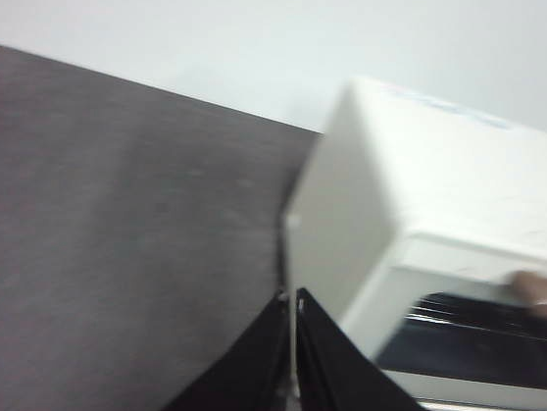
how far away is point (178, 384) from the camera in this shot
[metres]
0.351
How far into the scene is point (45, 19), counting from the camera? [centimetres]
64.2
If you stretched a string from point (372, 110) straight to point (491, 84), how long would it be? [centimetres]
48.9
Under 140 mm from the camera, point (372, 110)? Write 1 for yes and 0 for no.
0
